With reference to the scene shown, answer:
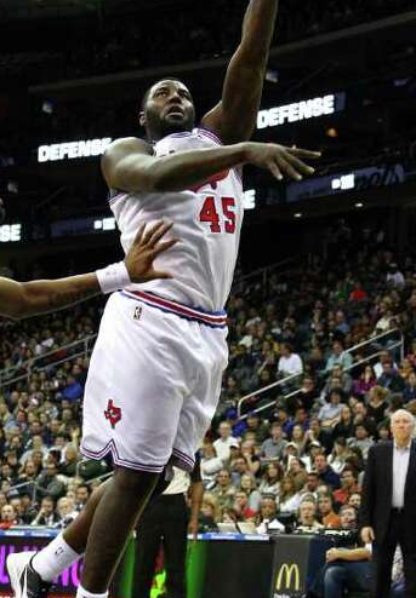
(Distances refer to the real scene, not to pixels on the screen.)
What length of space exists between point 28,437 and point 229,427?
189 inches

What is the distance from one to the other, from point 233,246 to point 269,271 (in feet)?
82.9

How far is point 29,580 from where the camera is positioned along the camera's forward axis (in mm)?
5635

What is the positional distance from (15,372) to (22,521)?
10384 millimetres

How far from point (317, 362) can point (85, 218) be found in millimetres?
11633

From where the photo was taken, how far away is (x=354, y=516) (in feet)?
45.2

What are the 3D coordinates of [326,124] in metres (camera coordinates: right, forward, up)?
(2.51, 29.54, 3.70)

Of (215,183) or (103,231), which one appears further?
(103,231)

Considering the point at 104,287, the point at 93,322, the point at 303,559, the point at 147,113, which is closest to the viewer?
the point at 104,287

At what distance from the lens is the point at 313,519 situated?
14296mm

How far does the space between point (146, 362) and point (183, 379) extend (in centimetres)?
17

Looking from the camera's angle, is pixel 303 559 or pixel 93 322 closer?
pixel 303 559

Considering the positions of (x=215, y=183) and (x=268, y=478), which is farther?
(x=268, y=478)

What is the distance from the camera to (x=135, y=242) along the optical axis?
4.90 metres

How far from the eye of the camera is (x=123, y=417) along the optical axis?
5413mm

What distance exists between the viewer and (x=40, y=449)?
21145 millimetres

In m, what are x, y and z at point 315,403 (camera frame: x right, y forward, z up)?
(1.54, 20.09, -1.50)

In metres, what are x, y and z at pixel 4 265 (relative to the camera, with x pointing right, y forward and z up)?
(-5.34, 36.32, 0.87)

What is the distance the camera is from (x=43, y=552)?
568cm

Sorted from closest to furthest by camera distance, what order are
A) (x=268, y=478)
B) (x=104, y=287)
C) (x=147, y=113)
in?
(x=104, y=287), (x=147, y=113), (x=268, y=478)

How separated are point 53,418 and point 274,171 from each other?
1820 cm

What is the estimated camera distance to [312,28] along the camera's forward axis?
101 feet

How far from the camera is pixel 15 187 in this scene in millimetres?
34356
